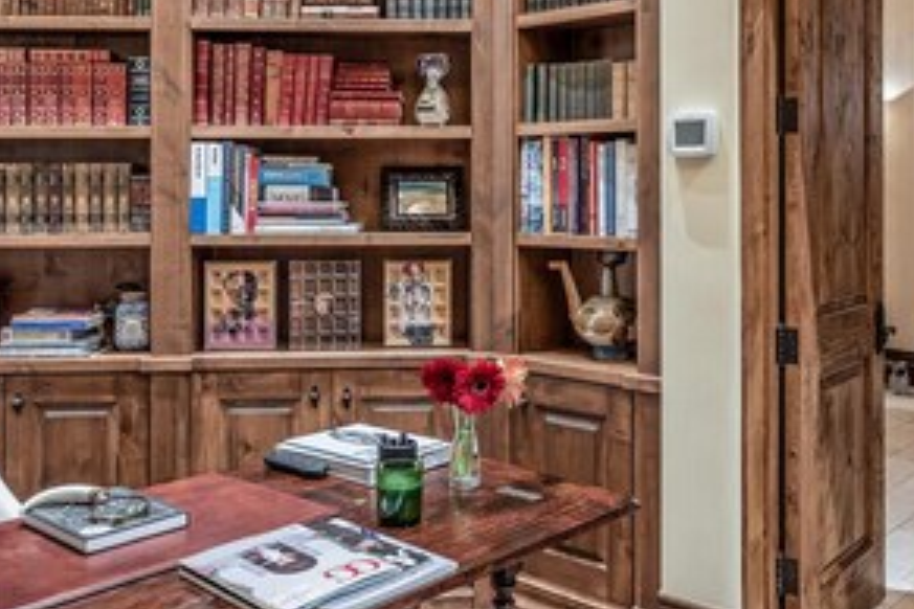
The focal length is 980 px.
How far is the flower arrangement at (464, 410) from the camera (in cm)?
192.4
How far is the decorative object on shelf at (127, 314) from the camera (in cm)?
319.5
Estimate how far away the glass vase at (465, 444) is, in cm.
195.8
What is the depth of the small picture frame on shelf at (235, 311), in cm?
323.4
